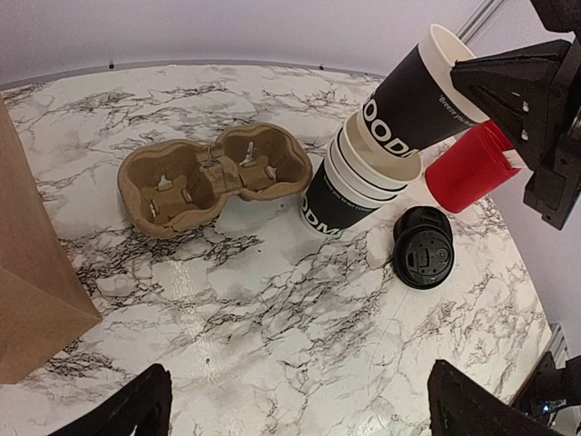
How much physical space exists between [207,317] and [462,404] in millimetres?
256

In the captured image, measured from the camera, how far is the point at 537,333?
0.469 meters

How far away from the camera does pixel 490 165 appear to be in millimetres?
402

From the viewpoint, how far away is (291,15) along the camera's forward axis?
1.486 ft

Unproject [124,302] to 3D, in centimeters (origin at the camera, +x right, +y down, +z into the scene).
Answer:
(-16.4, 7.4, 25.6)

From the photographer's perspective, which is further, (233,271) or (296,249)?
(296,249)

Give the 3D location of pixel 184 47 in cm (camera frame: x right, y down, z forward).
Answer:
(-18.6, -29.5, 43.3)

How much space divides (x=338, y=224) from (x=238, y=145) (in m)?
0.151

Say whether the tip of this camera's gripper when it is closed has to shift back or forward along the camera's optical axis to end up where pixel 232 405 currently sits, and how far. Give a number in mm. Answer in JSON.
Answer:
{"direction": "forward", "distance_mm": 158}

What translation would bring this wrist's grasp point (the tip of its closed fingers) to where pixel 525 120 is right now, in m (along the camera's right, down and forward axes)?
(0.119, -0.107, 0.030)

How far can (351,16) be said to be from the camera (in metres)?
0.490

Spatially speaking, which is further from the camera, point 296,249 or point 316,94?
point 316,94

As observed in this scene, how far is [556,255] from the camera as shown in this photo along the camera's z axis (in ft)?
1.724

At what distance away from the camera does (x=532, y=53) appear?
109mm

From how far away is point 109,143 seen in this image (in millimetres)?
321

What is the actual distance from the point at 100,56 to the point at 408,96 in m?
0.462

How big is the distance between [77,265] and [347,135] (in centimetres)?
28.9

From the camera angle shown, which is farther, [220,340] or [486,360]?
[486,360]

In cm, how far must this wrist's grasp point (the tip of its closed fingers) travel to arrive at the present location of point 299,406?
22.1

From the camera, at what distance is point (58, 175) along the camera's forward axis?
0.278m

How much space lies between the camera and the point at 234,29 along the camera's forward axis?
43.9 cm

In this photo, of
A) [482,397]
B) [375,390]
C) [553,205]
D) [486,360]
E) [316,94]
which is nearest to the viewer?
[482,397]

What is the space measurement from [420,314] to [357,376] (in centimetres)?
13.1

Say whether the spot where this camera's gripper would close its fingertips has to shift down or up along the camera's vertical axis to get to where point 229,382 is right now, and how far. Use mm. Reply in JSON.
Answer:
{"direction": "down", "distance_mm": 97}

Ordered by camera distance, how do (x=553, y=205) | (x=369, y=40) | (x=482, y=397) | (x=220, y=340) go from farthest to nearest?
1. (x=369, y=40)
2. (x=220, y=340)
3. (x=553, y=205)
4. (x=482, y=397)

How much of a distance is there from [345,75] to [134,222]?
1.691 ft

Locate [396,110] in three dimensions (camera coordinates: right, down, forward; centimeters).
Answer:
(7.8, -8.8, 21.9)
